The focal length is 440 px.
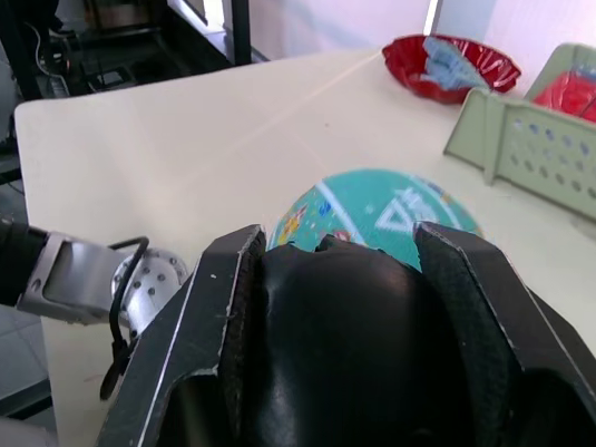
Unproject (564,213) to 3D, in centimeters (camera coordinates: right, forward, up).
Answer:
(33.0, 52.7, 1.3)

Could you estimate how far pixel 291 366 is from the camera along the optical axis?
68mm

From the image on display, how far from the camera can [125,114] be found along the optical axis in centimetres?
67.5

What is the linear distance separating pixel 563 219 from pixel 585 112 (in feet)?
0.60

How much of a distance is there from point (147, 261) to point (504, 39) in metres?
0.86

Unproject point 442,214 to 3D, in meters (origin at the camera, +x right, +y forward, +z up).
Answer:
(0.095, 0.283, 0.006)

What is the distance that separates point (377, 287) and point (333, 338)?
1.3 centimetres

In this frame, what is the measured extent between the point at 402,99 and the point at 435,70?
0.361 ft

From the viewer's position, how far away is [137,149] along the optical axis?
604mm

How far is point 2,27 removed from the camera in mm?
1163

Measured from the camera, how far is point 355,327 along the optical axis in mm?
70

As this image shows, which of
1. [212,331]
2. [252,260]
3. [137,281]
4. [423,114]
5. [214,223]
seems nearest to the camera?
[212,331]

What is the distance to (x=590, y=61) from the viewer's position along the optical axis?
2.079ft

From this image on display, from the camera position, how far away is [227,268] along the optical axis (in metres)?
0.07

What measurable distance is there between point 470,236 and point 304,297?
33mm

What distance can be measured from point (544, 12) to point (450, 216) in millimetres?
725

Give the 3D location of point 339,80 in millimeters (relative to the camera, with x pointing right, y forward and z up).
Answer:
(76, 775, 260)

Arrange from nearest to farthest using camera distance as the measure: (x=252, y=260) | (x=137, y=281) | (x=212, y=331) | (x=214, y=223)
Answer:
(x=212, y=331), (x=252, y=260), (x=137, y=281), (x=214, y=223)

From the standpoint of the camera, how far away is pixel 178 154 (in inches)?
23.61

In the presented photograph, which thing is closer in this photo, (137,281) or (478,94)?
(137,281)

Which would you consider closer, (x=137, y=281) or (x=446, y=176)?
(x=137, y=281)

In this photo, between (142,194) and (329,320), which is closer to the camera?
(329,320)

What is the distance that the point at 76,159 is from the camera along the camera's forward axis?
0.58m
